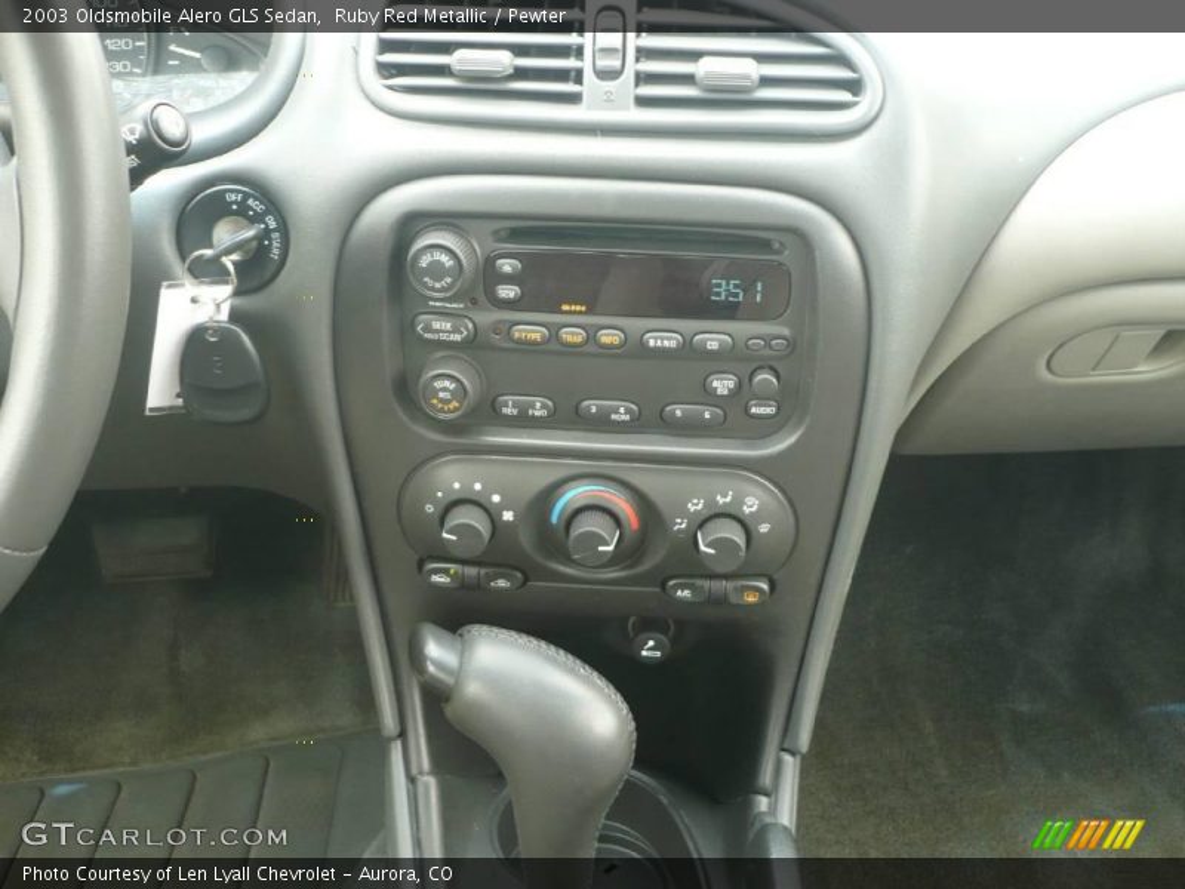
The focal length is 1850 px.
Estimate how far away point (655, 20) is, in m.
0.834
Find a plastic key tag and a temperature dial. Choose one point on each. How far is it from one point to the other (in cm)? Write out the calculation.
Plastic key tag: pixel (178, 328), depth ≈ 86.9 cm
Temperature dial: pixel (596, 522), depth ≈ 90.5 cm
Gap in the image plane ≈ 21.7 cm
Depth gap = 90.5 - 86.9 = 3.6 cm
Total distance = sqrt(gap in the image plane^2 + depth gap^2) = sqrt(21.7^2 + 3.6^2) = 22.0 cm
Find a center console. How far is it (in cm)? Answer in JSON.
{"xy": [608, 461], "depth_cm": 91.3}
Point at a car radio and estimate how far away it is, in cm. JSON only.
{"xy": [603, 326], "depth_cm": 87.4}
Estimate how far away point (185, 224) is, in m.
0.869
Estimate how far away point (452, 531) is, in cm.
92.3
